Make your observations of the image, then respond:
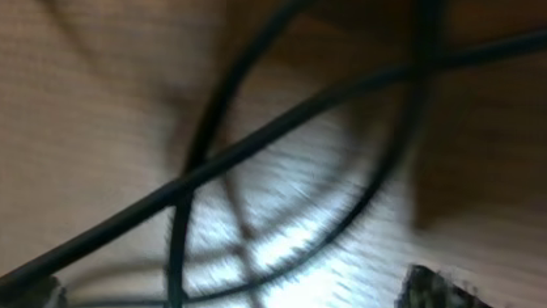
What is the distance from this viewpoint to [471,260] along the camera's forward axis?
11.4 cm

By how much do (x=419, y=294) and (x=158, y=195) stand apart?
75 millimetres

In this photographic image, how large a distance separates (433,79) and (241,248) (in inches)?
2.71

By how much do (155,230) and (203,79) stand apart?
0.051 meters

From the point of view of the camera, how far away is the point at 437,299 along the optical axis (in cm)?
9.0

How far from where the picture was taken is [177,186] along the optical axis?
0.124 metres

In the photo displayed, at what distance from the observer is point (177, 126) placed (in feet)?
0.390

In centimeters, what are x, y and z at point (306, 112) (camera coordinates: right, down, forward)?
(0.8, -1.1, 11.1)

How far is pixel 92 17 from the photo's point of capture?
4.52 inches

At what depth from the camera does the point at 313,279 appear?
12.5cm

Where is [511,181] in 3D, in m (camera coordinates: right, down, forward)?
(0.056, 0.007, 0.107)

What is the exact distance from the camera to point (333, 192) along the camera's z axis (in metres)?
0.116

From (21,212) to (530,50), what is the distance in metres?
0.155

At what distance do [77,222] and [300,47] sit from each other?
0.092 m

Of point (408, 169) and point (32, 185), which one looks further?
point (32, 185)

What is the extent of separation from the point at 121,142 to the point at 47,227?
1.81 inches

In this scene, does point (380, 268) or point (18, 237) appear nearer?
point (380, 268)

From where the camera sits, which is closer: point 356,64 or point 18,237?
point 356,64

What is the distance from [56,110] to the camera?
125 millimetres

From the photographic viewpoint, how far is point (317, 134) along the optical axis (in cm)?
11.2

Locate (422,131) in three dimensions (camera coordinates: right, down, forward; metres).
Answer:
(0.035, -0.005, 0.108)
